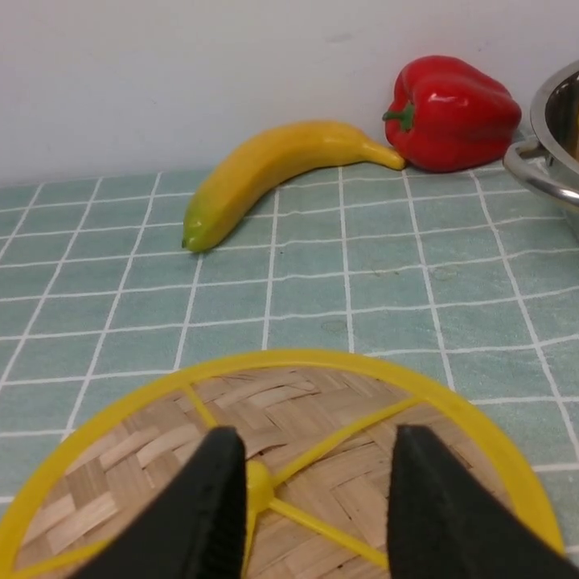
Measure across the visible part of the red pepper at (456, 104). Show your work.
Actual size ≈ 7.7 cm
Endpoints: (424, 170), (474, 68)
Apparent size = √((474 - 424)² + (170 - 68)²) = 114 px
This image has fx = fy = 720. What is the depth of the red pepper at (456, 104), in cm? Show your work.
Distance = focal length × actual size / apparent size = 720 × 7.7 / 114 = 48.6 cm
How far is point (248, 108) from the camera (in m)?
0.557
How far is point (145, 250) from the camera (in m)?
0.488
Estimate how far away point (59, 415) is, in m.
0.367
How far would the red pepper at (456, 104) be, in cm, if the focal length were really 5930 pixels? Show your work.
Distance = focal length × actual size / apparent size = 5930 × 7.7 / 114 = 400.5 cm
